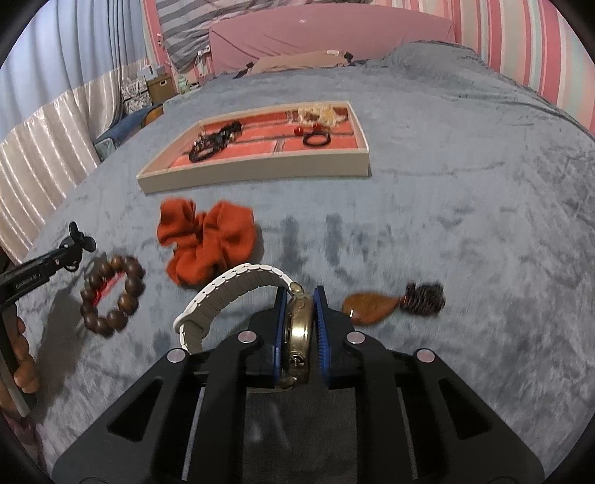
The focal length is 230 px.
[INFO] the spot at pixel 324,423 camera depth: 10.1 cm
[INFO] farther object (the spot at pixel 147,223 | the spot at pixel 480,324): the spot at pixel 147,223
[INFO] the spot at pixel 394,344/the spot at pixel 233,240 closer to camera: the spot at pixel 394,344
[INFO] range to the spot at pixel 114,271: 19.5 cm
[INFO] the spot at pixel 303,98 z distance from camera: 55.6 cm
